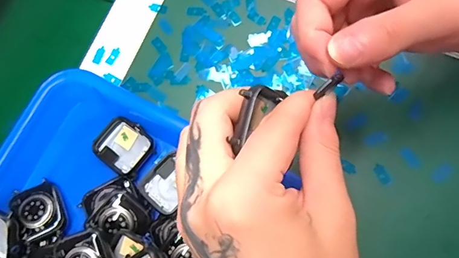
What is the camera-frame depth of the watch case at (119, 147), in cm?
30.5
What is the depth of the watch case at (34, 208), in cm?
29.4
